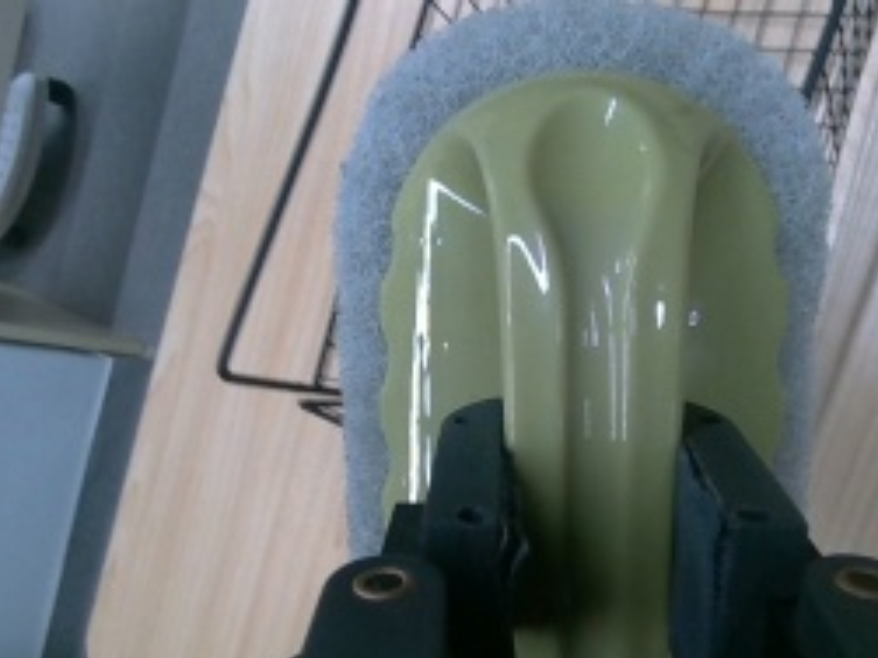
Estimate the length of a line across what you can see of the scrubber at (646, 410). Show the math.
Real size ≈ 7.7 cm
Edge pixels: (342, 388), (810, 423)
Size in the image = √((810 - 342)² + (423 - 388)²) = 469 px
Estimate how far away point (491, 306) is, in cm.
9.8
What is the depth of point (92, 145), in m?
1.668
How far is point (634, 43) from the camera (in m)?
0.101
